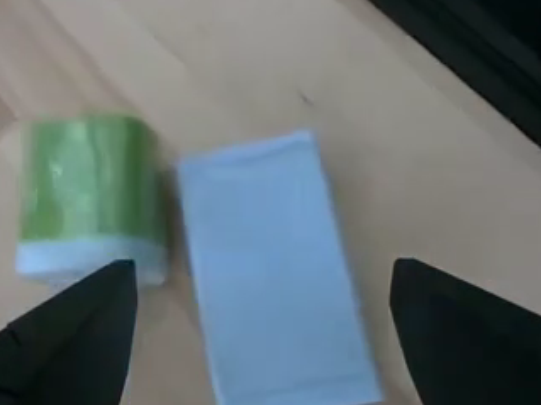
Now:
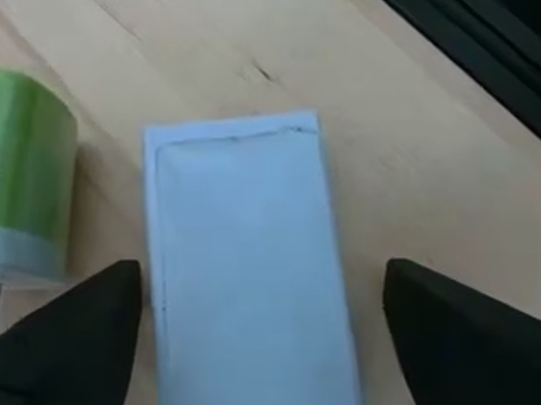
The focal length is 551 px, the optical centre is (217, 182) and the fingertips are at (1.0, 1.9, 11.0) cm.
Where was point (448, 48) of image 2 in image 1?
[454, 65]
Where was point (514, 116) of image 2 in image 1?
[513, 123]
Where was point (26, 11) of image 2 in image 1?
[106, 52]
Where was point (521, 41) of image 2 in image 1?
[521, 60]
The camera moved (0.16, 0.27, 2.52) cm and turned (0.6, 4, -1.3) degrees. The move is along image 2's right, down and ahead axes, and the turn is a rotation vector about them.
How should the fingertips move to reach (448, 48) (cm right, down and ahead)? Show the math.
In image 1: (454, 65)
Lens distortion: small
Corrected for the turn = (454, 65) rotated by (-0.6, -4, 1.3) degrees = (412, 79)
Shift in x = 412 − 448 = -36 px
Pixels from centre = 412 − 217 = 195 px
Depth = (focal length × move right − pixels from centre × move ahead) ÷ shift = (551 × 0.16 − 195 × 2.52) ÷ (-36) = (88.16 − 491.4) ÷ (-36) = -403.24 ÷ (-36) = 11.2 cm
Right of the camera = (x − centre x) × depth ÷ focal length = (448 − 217) × 11.2 ÷ 551 = 4.7 cm
Down from the camera = (y − centre y) × depth ÷ focal length = (48 − 182) × 11.2 ÷ 551 = -2.7 cm
Offset = (right, down, depth) − fingertips = (4.7, -2.7, 11.2) − (1.0, 1.9, 11.0) = (3.7, -4.6, 0.2) cm
Between the fingers? no
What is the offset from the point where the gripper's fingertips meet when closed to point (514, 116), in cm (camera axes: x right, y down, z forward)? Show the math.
In image 1: (513, 123)
Lens distortion: small
Corrected for the turn = (513, 123) rotated by (-0.6, -4, 1.3) degrees = (466, 137)
Shift in x = 466 − 514 = -48 px
Pixels from centre = 466 − 217 = 249 px
Depth = (focal length × move right − pixels from centre × move ahead) ÷ shift = (551 × 0.16 − 249 × 2.52) ÷ (-48) = (88.16 − 627.48) ÷ (-48) = -539.32 ÷ (-48) = 11.2 cm
Right of the camera = (x − centre x) × depth ÷ focal length = (514 − 217) × 11.2 ÷ 551 = 6.0 cm
Down from the camera = (y − centre y) × depth ÷ focal length = (116 − 182) × 11.2 ÷ 551 = -1.3 cm
Offset = (right, down, depth) − fingertips = (6.0, -1.3, 11.2) − (1.0, 1.9, 11.0) = (5.0, -3.2, 0.2) cm
Between the fingers? no
